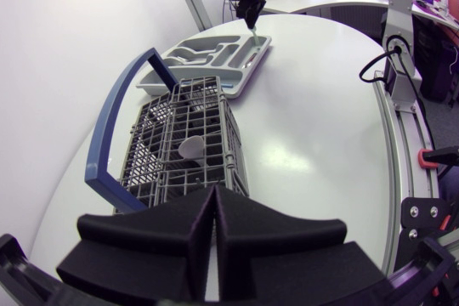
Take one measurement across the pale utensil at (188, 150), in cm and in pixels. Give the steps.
Physical size ≈ 2.7 cm
Edge pixels: (178, 150), (203, 150)
Size in the image = 203 - 178 = 25 px
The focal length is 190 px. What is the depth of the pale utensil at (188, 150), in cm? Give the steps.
Depth = focal length · physical size / size in the image = 190 · 2.7 / 25 = 20.5 cm
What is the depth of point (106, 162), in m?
0.120
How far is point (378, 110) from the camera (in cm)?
27.4
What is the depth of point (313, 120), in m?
0.321
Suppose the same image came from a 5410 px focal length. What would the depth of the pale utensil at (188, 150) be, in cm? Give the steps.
Depth = focal length · physical size / size in the image = 5410 · 2.7 / 25 = 584.3 cm
